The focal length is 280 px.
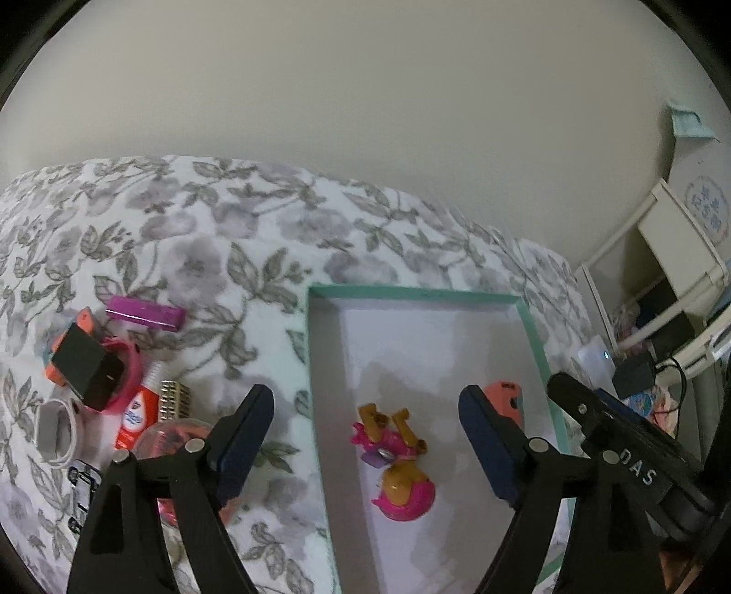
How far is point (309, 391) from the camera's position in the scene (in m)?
0.16

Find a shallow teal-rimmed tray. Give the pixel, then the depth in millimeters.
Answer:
(411, 291), 235 millimeters

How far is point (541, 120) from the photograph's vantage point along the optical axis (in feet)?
0.84

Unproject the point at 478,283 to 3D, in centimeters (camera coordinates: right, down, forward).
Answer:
(13.1, -3.6, 30.4)

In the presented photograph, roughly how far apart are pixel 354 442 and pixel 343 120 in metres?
0.35

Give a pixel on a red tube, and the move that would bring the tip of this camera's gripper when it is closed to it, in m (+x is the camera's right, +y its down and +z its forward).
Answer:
(137, 411), offset (-0.148, 0.029, 0.000)

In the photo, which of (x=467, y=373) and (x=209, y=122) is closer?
(x=467, y=373)

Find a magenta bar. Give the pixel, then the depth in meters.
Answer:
(146, 313), 0.174 meters

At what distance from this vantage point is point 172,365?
0.17 metres

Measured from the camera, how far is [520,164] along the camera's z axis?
31.9 cm

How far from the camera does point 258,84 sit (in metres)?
0.24

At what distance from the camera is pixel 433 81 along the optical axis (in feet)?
0.79

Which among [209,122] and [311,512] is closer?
[311,512]

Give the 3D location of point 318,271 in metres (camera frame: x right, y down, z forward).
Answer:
(-0.041, -0.038, 0.248)

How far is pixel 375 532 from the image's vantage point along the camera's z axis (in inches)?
5.97

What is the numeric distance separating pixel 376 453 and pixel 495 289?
240 millimetres

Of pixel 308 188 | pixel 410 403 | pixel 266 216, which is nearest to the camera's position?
pixel 410 403

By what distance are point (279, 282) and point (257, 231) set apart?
6.7cm

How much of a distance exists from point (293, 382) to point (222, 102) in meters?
0.36

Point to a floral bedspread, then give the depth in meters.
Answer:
[192, 256], 0.216 meters

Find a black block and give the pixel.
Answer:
[87,373]

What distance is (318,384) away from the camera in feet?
0.65
